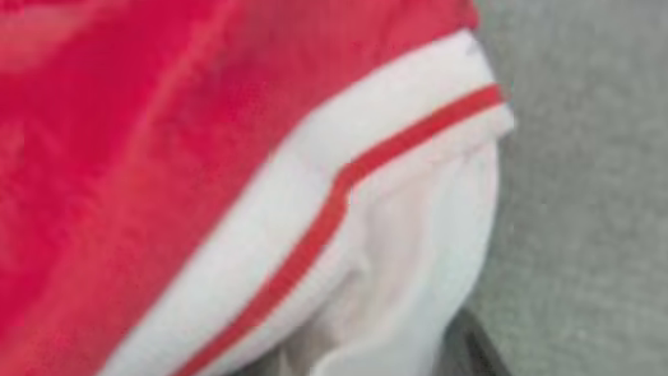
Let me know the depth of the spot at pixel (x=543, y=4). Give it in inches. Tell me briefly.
The spot at pixel (x=543, y=4) sits about 5.0 in away.

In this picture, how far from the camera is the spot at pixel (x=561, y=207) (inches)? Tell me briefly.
It's 4.9 in away.

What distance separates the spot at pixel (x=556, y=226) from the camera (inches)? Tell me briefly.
4.8 in or so.

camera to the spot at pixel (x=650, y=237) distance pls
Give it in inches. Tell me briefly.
Somewhere near 4.9 in.

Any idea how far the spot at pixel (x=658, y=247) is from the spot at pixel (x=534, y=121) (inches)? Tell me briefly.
About 1.4 in, straight-line.

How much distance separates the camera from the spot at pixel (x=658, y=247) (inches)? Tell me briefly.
4.9 in, roughly.

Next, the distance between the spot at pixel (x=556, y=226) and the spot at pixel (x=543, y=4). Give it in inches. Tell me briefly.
My estimate is 1.7 in.

